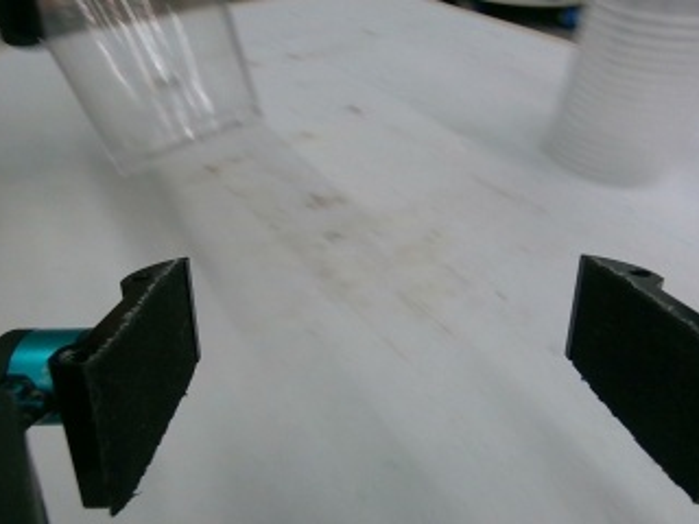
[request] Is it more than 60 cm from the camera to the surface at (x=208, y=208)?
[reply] No
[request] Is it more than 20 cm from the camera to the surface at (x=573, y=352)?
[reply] No
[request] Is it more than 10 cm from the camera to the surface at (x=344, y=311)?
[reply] Yes
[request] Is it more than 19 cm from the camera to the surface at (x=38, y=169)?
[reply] Yes
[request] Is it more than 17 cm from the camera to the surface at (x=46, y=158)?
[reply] Yes
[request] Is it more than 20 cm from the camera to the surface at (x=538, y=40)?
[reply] Yes
